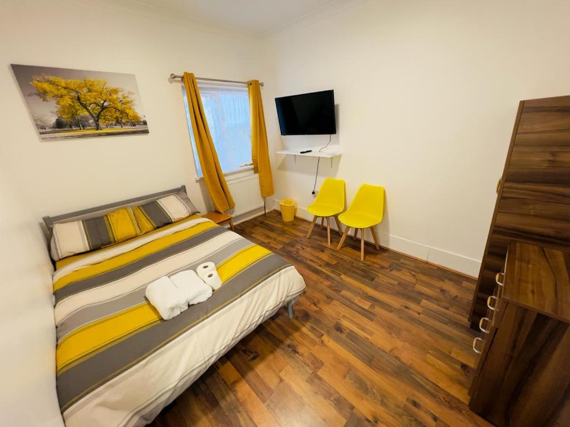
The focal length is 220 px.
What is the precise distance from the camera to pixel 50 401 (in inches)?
33.2

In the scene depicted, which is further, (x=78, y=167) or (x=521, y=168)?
(x=78, y=167)

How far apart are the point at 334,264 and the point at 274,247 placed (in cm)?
85

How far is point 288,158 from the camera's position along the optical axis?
354 cm

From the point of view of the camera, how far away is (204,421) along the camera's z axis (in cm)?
126

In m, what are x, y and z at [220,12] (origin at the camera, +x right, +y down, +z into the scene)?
(-0.70, -2.21, 2.43)

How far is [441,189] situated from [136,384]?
2663mm

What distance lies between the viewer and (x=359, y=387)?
4.47 ft

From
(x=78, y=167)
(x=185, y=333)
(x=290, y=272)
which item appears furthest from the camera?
(x=78, y=167)

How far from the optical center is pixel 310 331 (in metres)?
1.75

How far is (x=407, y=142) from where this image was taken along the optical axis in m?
2.23

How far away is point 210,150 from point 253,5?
5.23 ft

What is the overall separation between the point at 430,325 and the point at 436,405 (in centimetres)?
58

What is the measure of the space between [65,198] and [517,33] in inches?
155

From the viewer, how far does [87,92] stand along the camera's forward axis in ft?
6.79

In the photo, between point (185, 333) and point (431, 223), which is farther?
point (431, 223)

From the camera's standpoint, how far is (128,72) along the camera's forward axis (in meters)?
2.26

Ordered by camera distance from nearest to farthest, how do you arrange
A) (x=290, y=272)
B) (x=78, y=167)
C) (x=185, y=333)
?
(x=185, y=333), (x=290, y=272), (x=78, y=167)

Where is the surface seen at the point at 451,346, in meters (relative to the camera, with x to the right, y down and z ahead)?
(1.16, 0.93, 1.55)

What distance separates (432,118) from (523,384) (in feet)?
6.42

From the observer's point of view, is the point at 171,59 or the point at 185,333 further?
the point at 171,59

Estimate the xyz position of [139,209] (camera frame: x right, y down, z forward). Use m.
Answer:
(-1.57, -0.04, 2.40)

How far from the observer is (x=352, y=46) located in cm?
234
